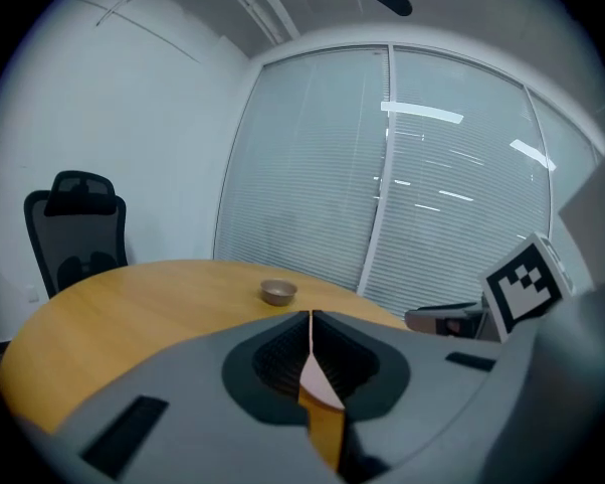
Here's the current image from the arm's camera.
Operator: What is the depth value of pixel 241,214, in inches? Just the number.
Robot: 37.9
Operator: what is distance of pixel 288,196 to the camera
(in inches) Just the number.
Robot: 32.3
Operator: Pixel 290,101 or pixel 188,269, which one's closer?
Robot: pixel 188,269
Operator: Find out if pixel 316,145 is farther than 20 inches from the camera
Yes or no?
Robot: Yes.
